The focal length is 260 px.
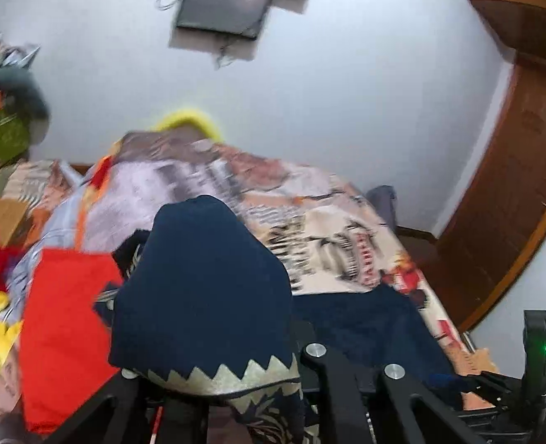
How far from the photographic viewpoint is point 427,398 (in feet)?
0.166

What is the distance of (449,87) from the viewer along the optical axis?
1.230 meters

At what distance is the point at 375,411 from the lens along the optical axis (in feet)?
0.194

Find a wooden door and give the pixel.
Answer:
(519, 168)

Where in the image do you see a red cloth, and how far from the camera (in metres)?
(64, 322), 0.198 metres

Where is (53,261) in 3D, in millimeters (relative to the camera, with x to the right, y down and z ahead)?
(-302, 49, 250)

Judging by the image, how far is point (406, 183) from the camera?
1.630 metres

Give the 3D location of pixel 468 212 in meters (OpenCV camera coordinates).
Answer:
(1.596, -0.100, 1.622)

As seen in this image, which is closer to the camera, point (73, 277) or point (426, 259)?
point (73, 277)

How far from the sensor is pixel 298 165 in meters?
0.691

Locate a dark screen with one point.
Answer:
(225, 6)

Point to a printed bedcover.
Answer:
[304,201]

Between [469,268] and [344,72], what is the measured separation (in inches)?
65.14

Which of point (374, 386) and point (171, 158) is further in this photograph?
point (171, 158)

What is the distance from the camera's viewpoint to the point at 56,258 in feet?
0.839

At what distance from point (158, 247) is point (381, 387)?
0.093 m

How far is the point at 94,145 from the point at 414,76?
73.32 inches

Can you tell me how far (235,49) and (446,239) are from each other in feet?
6.829

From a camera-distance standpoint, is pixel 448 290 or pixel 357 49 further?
pixel 448 290

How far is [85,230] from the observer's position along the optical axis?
322 mm

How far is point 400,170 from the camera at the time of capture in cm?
155.6

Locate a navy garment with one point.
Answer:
(204,284)
